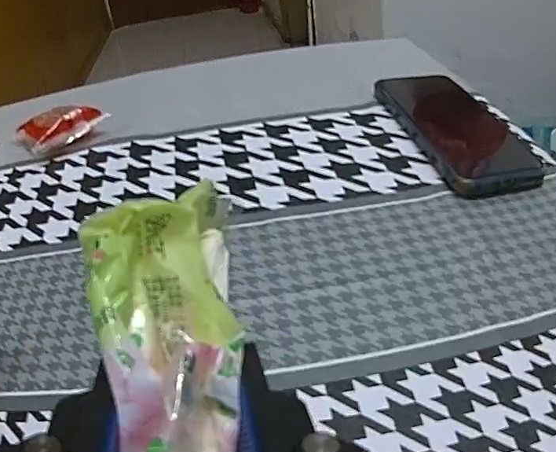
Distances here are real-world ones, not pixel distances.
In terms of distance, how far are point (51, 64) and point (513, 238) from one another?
2.325 m

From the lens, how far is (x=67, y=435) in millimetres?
78

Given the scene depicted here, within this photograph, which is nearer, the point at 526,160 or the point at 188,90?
the point at 526,160

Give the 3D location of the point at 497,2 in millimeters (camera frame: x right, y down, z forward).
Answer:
(690, -651, 1231)

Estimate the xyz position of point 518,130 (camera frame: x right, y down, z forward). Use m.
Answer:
(0.198, -0.075, 0.350)

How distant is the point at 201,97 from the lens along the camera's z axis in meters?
0.434

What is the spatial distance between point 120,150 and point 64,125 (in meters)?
0.057

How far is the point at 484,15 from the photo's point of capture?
1.252 m

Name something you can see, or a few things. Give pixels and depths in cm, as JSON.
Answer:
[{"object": "green tissue pack", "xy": [162, 295], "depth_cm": 10.7}]

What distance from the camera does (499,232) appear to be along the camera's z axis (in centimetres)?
26.7

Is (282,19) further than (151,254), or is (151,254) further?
(282,19)

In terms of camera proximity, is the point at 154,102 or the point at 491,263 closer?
the point at 491,263

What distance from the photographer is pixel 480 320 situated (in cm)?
22.0

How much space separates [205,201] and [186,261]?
0.94 inches

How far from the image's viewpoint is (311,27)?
6.663 feet

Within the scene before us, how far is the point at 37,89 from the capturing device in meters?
1.861

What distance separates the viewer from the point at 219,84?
454 millimetres

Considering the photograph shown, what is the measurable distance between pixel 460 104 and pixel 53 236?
0.324m
